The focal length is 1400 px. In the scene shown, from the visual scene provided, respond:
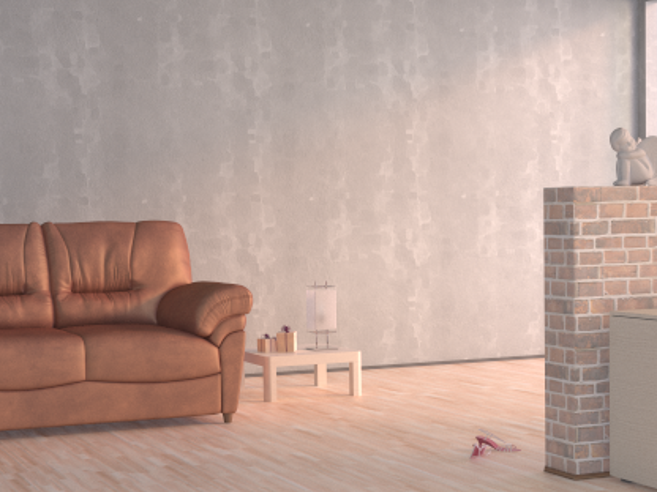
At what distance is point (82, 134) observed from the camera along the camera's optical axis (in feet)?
26.3

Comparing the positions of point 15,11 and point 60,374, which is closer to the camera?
point 60,374

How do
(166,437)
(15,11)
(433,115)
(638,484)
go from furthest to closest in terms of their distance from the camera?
(433,115) → (15,11) → (166,437) → (638,484)

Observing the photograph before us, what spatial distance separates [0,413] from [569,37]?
4.85 meters

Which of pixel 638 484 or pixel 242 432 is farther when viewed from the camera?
pixel 242 432

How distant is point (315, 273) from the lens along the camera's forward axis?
8.58 meters

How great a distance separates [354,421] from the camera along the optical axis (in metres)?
6.54

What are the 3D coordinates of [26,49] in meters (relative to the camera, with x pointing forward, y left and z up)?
(7.88, 1.70, 1.10)

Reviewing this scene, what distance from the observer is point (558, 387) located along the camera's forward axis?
5129 millimetres

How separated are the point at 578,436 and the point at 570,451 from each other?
0.22 feet

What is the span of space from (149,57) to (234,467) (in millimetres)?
3447

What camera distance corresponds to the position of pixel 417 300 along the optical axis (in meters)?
8.87

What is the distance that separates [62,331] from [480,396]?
2.25 metres

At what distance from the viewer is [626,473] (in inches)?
194

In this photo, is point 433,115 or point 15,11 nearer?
point 15,11

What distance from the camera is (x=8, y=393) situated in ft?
20.1

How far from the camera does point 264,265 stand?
8.45m

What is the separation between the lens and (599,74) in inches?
369

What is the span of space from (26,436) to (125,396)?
481mm

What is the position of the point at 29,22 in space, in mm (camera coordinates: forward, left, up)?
(7883, 1677, 1249)

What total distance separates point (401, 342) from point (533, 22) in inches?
88.5

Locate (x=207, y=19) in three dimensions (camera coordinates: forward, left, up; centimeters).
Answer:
(829, 71, 133)

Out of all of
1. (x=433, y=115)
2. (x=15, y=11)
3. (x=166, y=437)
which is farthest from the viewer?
(x=433, y=115)
